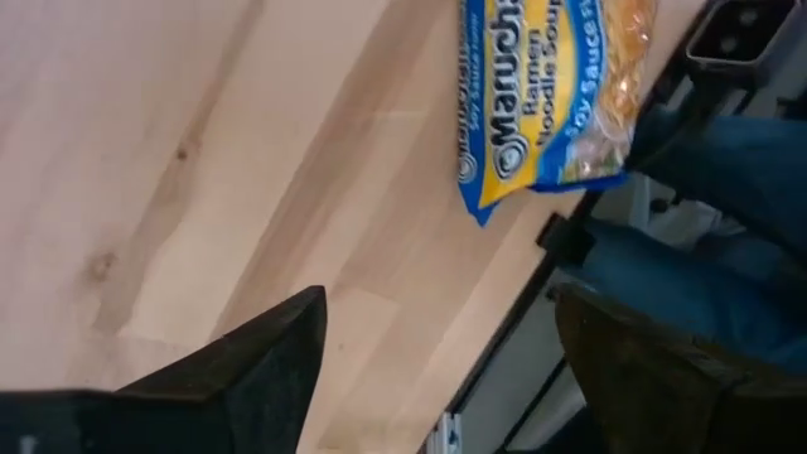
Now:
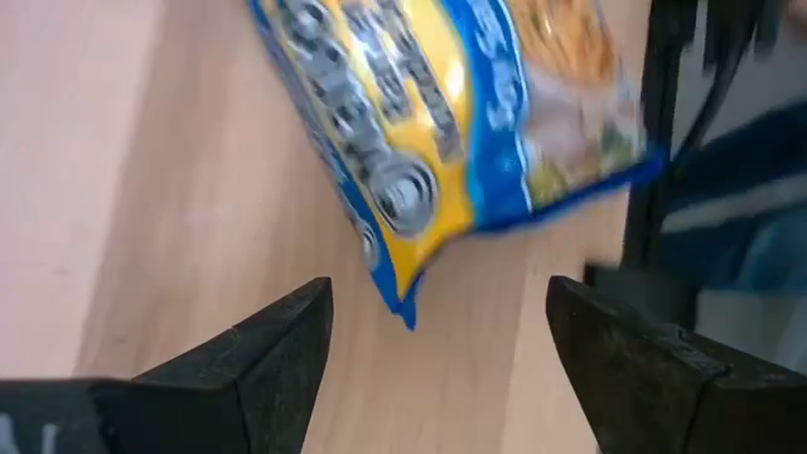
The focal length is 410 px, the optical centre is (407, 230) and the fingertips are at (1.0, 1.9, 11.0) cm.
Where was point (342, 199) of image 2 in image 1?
[460, 133]
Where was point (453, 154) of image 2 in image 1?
[542, 142]
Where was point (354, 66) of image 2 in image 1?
[520, 73]
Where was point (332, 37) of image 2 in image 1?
[516, 49]
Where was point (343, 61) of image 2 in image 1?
[516, 68]
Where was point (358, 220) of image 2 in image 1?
[467, 151]
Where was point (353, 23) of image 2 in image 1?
[531, 48]
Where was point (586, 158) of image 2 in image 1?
[594, 165]
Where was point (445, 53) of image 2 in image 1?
[565, 84]
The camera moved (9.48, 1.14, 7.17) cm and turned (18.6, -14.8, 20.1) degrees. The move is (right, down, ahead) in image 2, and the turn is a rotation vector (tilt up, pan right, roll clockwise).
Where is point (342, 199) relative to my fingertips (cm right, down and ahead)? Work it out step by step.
In image 1: (460, 133)
Lens distortion: small
Corrected for the turn = (460, 133) rotated by (-18.6, 14.8, -20.1) degrees = (554, 233)
Disparity in x = 554 - 342 = 212 px
Pixels from centre = 554 - 407 = 147 px
Depth = (focal length × move right - pixels from centre × move ahead) / disparity = (410 × 9.48 - 147 × 7.17) / 212 = (3886.8 - 1053.99) / 212 = 2832.81 / 212 = 13.4 cm
Right of the camera = (x - centre x) × depth / focal length = (342 - 407) × 13.4 / 410 = -2.1 cm
Down from the camera = (y - centre y) × depth / focal length = (199 - 230) × 13.4 / 410 = -1.0 cm
Offset = (right, down, depth) - fingertips = (-2.1, -1.0, 13.4) - (1.0, 1.9, 11.0) = (-3.1, -2.9, 2.4) cm
Between the fingers? no
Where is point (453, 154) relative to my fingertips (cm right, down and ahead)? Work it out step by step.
In image 1: (542, 142)
Lens distortion: small
Corrected for the turn = (542, 142) rotated by (-18.6, 14.8, -20.1) degrees = (644, 208)
Disparity in x = 644 - 453 = 191 px
Pixels from centre = 644 - 407 = 237 px
Depth = (focal length × move right - pixels from centre × move ahead) / disparity = (410 × 9.48 - 237 × 7.17) / 191 = (3886.8 - 1699.29) / 191 = 2187.51 / 191 = 11.5 cm
Right of the camera = (x - centre x) × depth / focal length = (453 - 407) × 11.5 / 410 = 1.3 cm
Down from the camera = (y - centre y) × depth / focal length = (154 - 230) × 11.5 / 410 = -2.1 cm
Offset = (right, down, depth) - fingertips = (1.3, -2.1, 11.5) - (1.0, 1.9, 11.0) = (0.3, -4.0, 0.5) cm
Between the fingers? no
